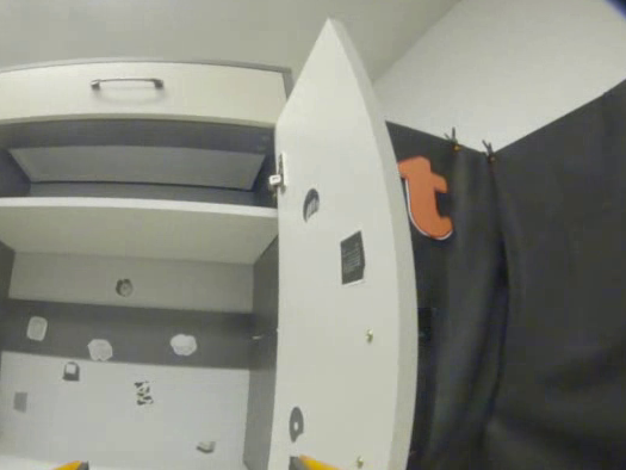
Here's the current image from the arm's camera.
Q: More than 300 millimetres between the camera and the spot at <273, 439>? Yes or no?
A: Yes
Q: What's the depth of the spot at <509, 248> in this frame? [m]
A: 1.116 metres.
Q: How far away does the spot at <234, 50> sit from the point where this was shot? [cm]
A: I'd say 196.5 centimetres.
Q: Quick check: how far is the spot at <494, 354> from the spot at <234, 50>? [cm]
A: About 206.2 centimetres.
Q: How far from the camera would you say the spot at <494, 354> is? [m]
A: About 0.998 metres from the camera.
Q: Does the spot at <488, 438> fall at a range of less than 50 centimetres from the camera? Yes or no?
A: No
